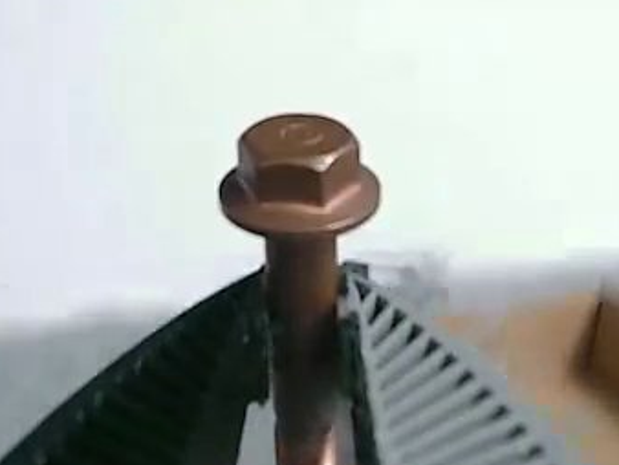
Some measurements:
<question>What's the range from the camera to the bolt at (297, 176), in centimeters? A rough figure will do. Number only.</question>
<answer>10</answer>
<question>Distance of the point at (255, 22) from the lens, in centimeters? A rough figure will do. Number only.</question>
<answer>46</answer>
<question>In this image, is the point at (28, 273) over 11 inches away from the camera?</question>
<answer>yes</answer>
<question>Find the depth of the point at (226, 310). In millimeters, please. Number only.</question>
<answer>121</answer>
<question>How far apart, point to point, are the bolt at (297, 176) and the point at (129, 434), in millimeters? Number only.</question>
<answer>37</answer>
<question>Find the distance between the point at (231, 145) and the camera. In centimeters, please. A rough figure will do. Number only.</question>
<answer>48</answer>
